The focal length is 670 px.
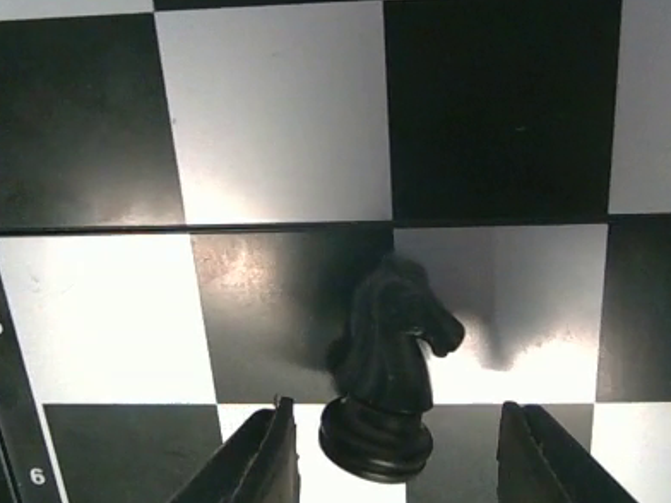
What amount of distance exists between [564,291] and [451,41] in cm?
4.1

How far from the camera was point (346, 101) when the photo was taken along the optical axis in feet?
0.306

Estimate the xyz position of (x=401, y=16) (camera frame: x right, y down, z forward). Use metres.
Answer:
(0.009, -0.031, 0.087)

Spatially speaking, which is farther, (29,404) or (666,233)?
(29,404)

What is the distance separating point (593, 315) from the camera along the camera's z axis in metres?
0.102

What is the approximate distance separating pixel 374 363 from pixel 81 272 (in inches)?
1.94

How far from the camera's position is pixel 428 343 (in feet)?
0.324

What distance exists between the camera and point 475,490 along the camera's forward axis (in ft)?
0.387

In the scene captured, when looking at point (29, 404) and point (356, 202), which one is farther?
point (29, 404)

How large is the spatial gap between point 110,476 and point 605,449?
0.088m

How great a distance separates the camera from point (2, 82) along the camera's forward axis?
0.099 m

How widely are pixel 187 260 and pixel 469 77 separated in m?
0.051

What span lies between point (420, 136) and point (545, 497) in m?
0.049

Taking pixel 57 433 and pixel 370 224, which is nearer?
pixel 370 224

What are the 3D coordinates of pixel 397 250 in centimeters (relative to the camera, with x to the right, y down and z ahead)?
(1.0, 0.0, 10.1)

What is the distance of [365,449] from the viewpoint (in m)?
0.098

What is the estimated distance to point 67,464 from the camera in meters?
0.127

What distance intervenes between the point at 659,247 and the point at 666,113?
0.020 meters

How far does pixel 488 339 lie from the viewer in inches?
4.16

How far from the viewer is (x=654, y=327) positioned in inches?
3.99

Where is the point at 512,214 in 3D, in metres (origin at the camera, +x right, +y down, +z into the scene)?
(0.026, -0.005, 0.097)
